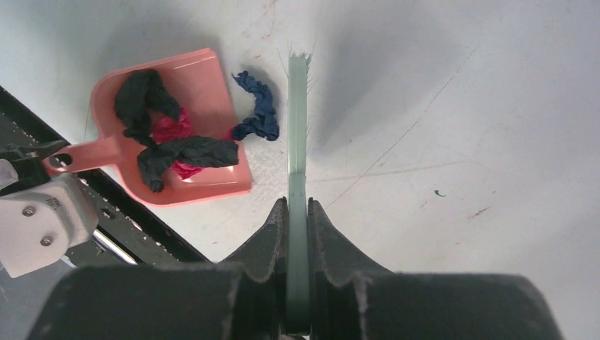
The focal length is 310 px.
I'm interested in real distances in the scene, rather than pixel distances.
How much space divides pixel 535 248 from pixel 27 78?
0.557 m

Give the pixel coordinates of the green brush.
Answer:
(298, 127)

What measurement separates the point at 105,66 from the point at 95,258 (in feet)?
0.794

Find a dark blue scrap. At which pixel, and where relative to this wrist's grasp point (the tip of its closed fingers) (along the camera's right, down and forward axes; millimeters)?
(258, 109), offset (-39, -73, 134)

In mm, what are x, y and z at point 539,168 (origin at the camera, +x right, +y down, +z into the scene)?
(221, -1, 281)

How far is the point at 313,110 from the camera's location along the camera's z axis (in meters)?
0.290

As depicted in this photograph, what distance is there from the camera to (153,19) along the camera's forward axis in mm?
279

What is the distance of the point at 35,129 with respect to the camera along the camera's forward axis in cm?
34.0

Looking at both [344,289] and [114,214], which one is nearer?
[344,289]

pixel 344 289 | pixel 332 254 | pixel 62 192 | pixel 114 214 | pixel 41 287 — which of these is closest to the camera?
pixel 344 289

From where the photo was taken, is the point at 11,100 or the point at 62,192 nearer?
the point at 62,192

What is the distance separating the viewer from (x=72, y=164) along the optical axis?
11.76 inches

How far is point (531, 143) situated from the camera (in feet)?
0.900

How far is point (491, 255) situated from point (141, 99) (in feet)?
1.261

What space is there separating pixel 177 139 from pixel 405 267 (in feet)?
0.905

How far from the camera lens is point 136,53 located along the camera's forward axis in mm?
292

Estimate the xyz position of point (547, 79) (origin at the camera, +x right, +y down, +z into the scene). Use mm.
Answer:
(206, -76, 255)

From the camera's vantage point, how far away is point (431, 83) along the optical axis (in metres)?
0.268

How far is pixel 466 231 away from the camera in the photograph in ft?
1.029
